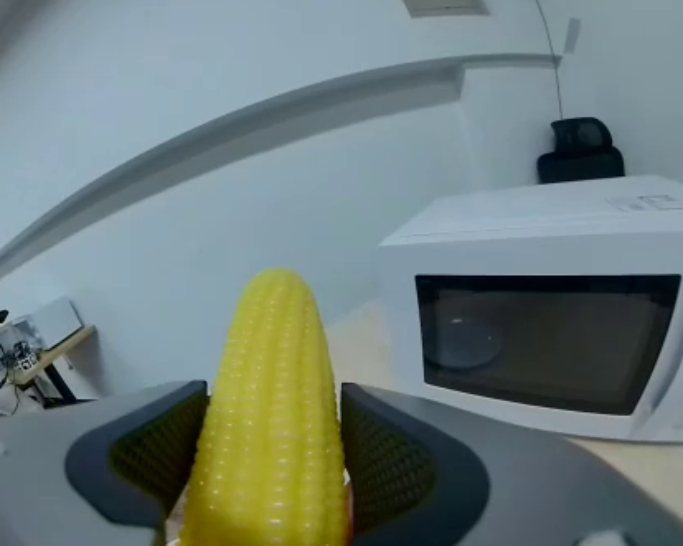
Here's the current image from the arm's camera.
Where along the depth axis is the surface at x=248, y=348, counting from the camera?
Approx. 9.4 centimetres
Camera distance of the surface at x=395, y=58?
Approx. 79.8 centimetres
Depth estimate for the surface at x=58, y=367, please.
Approx. 114.2 centimetres
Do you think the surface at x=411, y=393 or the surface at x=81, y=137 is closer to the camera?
The surface at x=411, y=393
